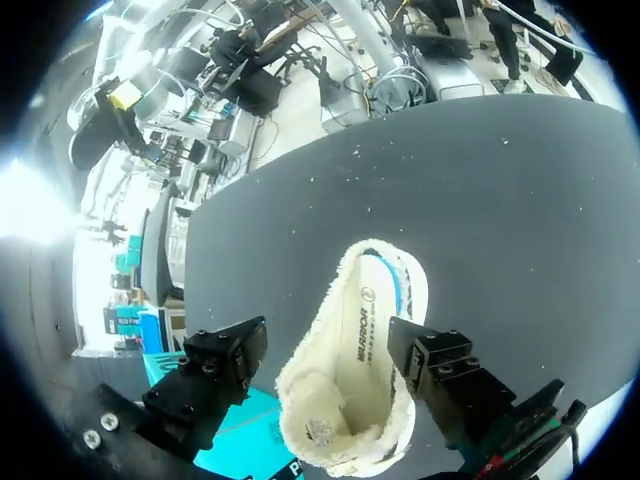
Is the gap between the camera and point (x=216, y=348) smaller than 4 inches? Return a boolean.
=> true
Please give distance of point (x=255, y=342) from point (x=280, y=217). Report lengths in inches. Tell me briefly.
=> As the crow flies, point (x=255, y=342) to point (x=280, y=217) is 8.7 inches.
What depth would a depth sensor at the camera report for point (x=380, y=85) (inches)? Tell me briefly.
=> Point (x=380, y=85) lies at roughly 26.5 inches from the camera.
